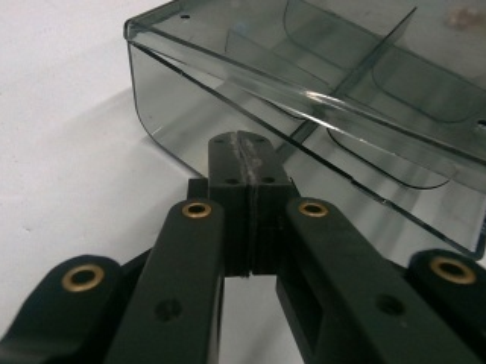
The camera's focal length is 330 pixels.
> Please determine whether point (178, 158) is closer to the camera than point (40, 240). (Y/N)
N.
> How much farther from the camera is point (140, 228) than point (0, 322)? Use cm.
2.7cm.
> At what distance from the camera does point (386, 158) appear? Use cm.
16.7cm.
